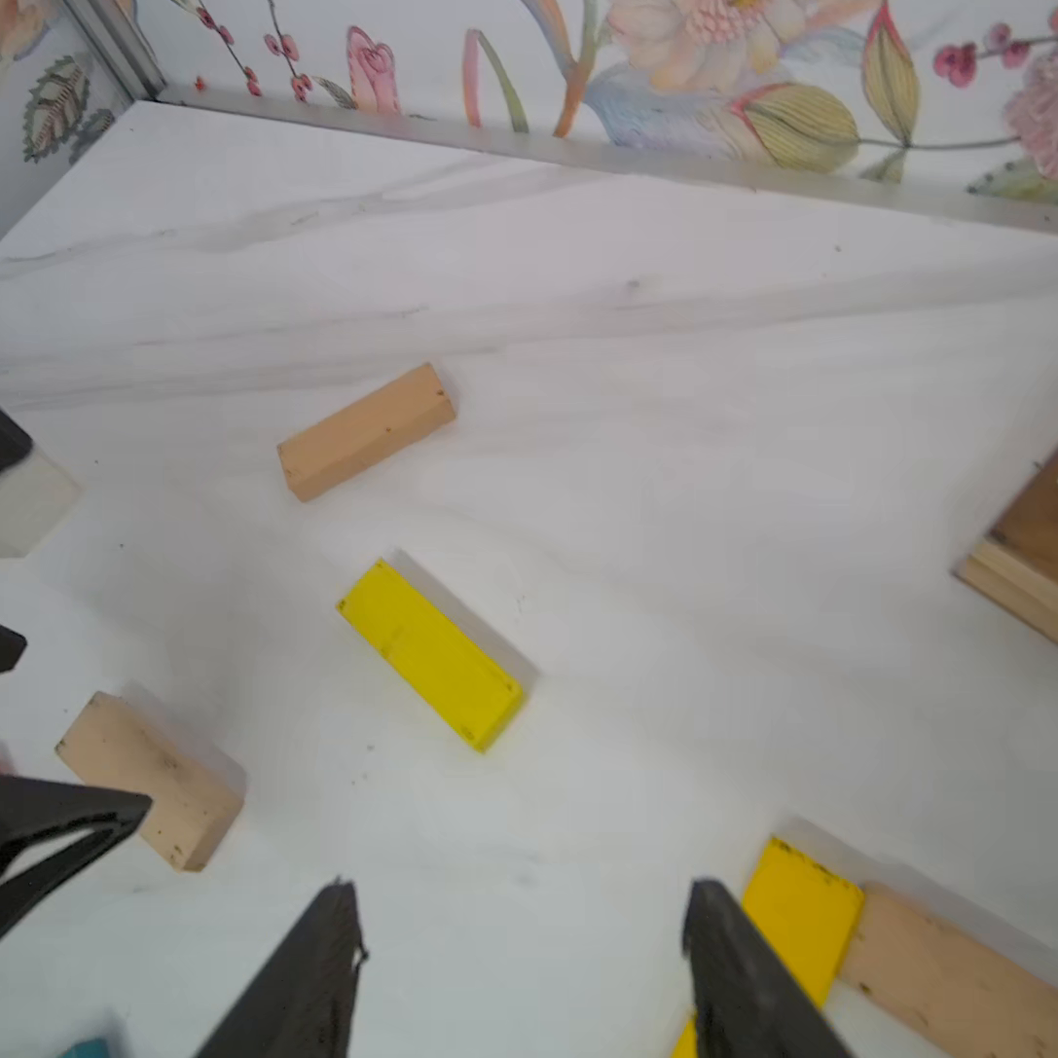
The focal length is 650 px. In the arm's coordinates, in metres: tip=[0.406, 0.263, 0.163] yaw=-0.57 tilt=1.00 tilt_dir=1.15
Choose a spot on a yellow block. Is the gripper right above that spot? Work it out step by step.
Yellow block: pixel (444, 666)
Spot straight below the gripper: (614, 939)
Offset right in the picture: about -0.061 m
Offset up in the picture: about 0.089 m
Picture right, in the arm's axes = (cos(yaw), sin(yaw)) = (cos(-0.57), sin(-0.57)) = (0.842, -0.540)
Picture up, in the arm's axes = (-sin(yaw), cos(yaw)) = (0.540, 0.842)
Move = offset right * picture right + offset up * picture up = -0.061 * (0.842, -0.540) + 0.089 * (0.540, 0.842) = (-0.003, 0.108) m
Target = tip + move = (0.406, 0.263) + (-0.003, 0.108) = (0.403, 0.371) m
Length of the move = sqrt((-0.003)^2 + 0.108^2) = 0.108 m
Lined up (within 0.02 m)? 0.108 >= 0.02, so no
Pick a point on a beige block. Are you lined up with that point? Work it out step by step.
Beige block: pixel (113, 747)
Spot straight below the gripper: (614, 939)
Offset right in the picture: about -0.205 m
Offset up in the picture: about 0.064 m
Picture right, in the arm's axes = (cos(yaw), sin(yaw)) = (cos(-0.57), sin(-0.57)) = (0.842, -0.540)
Picture up, in the arm's axes = (-sin(yaw), cos(yaw)) = (0.540, 0.842)
Move = offset right * picture right + offset up * picture up = -0.205 * (0.842, -0.540) + 0.064 * (0.540, 0.842) = (-0.138, 0.165) m
Target = tip + move = (0.406, 0.263) + (-0.138, 0.165) = (0.268, 0.428) m
Length of the move = sqrt((-0.138)^2 + 0.165^2) = 0.215 m
Lined up (within 0.02 m)? 0.215 >= 0.02, so no
